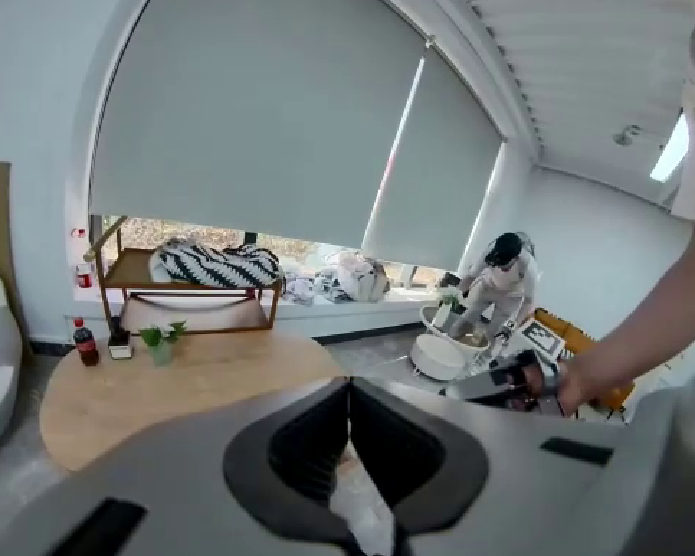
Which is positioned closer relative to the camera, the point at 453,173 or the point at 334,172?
the point at 334,172

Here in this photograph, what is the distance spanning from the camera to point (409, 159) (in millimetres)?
1539

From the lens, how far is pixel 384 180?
1.522 meters

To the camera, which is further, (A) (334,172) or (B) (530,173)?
(B) (530,173)

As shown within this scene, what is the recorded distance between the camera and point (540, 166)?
242.8 centimetres

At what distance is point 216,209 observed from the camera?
1.030 meters

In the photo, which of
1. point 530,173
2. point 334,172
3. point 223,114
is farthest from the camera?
point 530,173

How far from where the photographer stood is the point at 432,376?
4.877 ft

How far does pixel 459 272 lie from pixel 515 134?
75.66 inches

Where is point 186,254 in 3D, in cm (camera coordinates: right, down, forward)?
(-58.9, -8.4, 68.7)

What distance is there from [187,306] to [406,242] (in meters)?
1.728

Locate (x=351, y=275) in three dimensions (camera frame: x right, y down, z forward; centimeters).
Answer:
(3.0, -1.5, 154.5)

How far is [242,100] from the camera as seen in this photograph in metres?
0.839

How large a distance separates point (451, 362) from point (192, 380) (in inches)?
62.09

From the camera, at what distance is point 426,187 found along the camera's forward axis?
1765 millimetres

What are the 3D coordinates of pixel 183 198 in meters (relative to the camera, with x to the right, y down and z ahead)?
(-0.833, -0.402, 0.911)

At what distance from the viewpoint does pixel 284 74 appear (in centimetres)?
86.4

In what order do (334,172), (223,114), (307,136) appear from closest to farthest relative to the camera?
(223,114), (307,136), (334,172)

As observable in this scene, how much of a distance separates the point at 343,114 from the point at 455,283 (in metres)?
2.079

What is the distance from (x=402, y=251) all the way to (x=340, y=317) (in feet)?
2.804

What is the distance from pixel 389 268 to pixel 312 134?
4.889 feet

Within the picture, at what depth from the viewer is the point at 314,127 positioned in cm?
109.1

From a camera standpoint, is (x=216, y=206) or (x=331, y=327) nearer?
(x=216, y=206)
